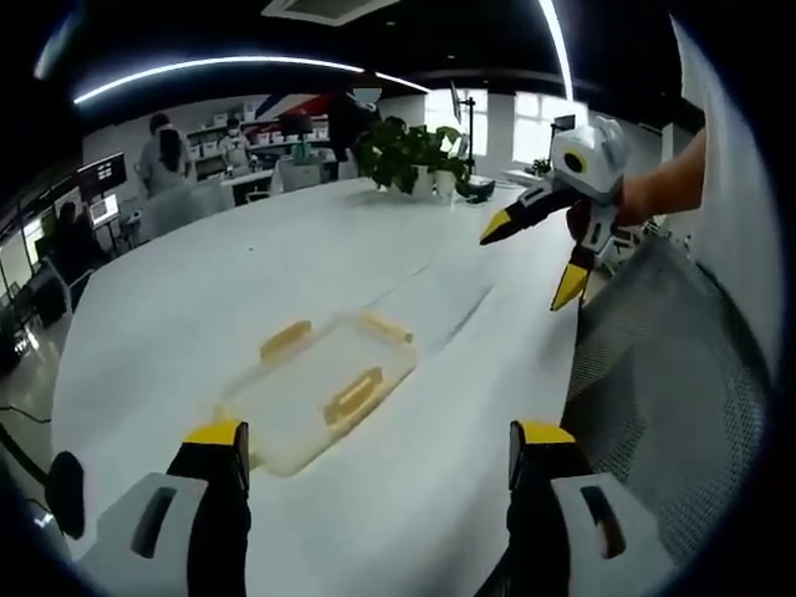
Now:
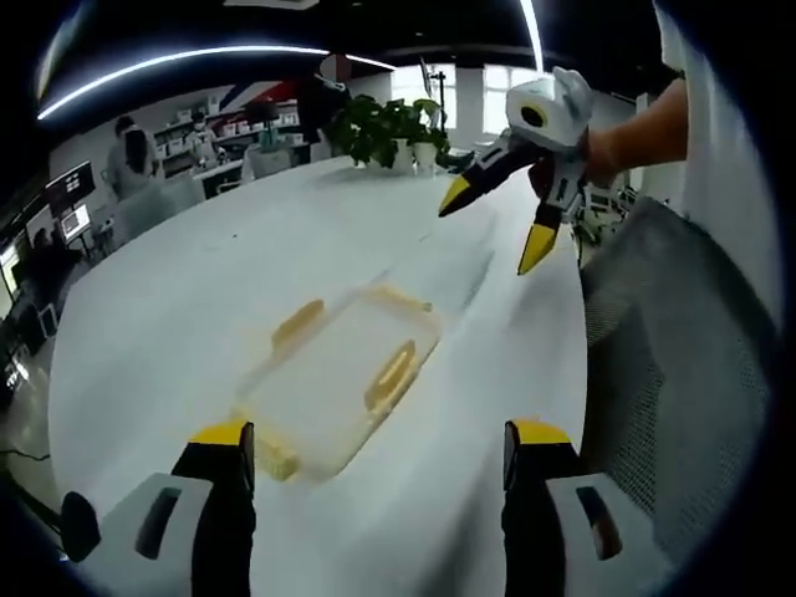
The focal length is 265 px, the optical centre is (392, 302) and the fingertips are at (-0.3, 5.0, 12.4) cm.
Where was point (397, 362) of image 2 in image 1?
[360, 386]
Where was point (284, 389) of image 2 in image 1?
[263, 395]
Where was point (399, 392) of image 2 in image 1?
[362, 412]
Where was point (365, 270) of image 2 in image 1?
[362, 294]
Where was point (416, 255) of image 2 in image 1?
[411, 285]
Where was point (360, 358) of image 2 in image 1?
[334, 378]
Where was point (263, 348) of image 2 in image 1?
[252, 356]
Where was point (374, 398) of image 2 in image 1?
[336, 414]
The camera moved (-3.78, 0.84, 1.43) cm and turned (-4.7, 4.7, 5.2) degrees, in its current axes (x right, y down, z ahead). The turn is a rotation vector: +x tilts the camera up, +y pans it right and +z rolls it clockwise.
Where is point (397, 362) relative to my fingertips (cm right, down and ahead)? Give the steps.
Match in image 1: (360, 386)
Lens distortion: small
Corrected for the turn = (360, 386) rotated by (4.7, -4.7, -5.2) degrees = (345, 367)
Disparity in x = 345 - 397 = -52 px
Pixels from centre = 345 - 392 = -47 px
Depth = (focal length * move right - pixels from centre * move ahead) / disparity = (265 * (-3.78) - (-47) * 1.43) / (-52) = (-1001.7 - (-67.21)) / (-52) = -934.49 / (-52) = 18.0 cm
Right of the camera ~ 0.3 cm
Down from the camera ~ 4.2 cm
From the fingertips = (right, down, depth) - fingertips = (0.3, 4.2, 18.0) - (-0.3, 5.0, 12.4) = (0.6, -0.8, 5.6) cm
Is that point where the fingertips would close? no
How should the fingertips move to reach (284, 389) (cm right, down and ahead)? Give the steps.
Match in image 1: (263, 395)
Lens distortion: too large to triangulate
Depth by eye ~ 19.0 cm
Right of the camera ~ -8.6 cm
Down from the camera ~ 7.0 cm
From the fingertips = (right, down, depth) - fingertips = (-8.6, 7.0, 19.0) - (-0.3, 5.0, 12.4) = (-8.3, 2.0, 6.6) cm
Is that point where the fingertips would close? no
